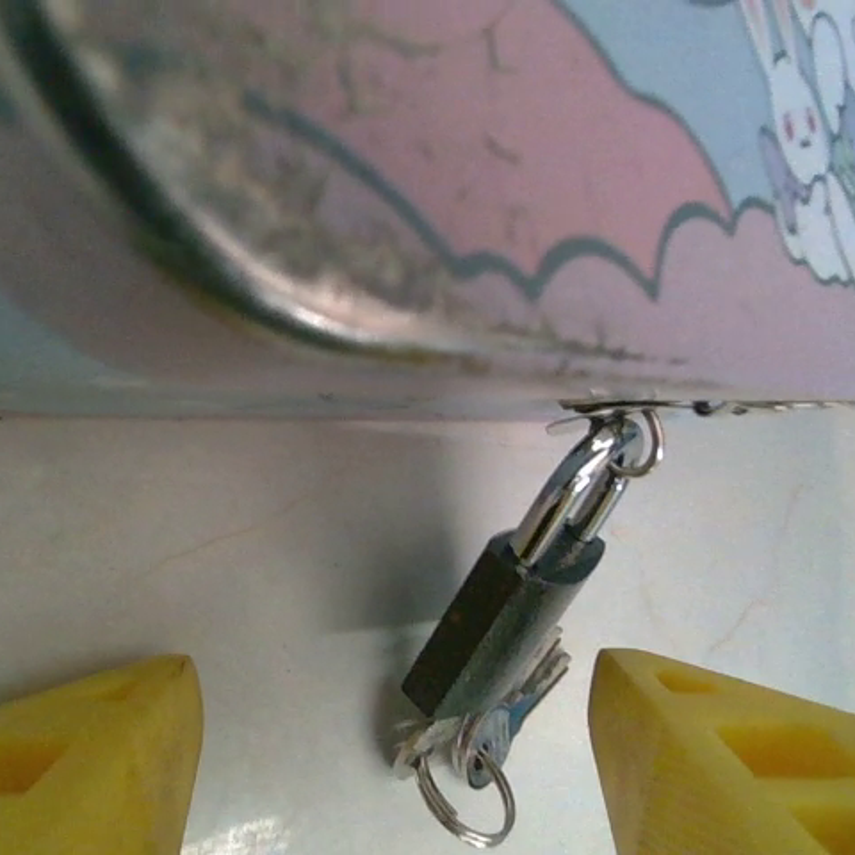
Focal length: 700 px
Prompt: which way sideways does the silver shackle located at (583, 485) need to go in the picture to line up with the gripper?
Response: Left.

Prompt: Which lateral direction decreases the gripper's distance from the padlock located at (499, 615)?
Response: Right.

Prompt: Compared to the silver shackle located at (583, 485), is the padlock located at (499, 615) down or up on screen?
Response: Down.

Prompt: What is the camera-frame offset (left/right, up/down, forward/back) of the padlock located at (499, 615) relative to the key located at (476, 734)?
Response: Right by 0.1cm / up by 2.6cm / back by 2.0cm.

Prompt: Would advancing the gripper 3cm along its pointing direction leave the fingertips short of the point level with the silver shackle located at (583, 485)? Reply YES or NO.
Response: NO.

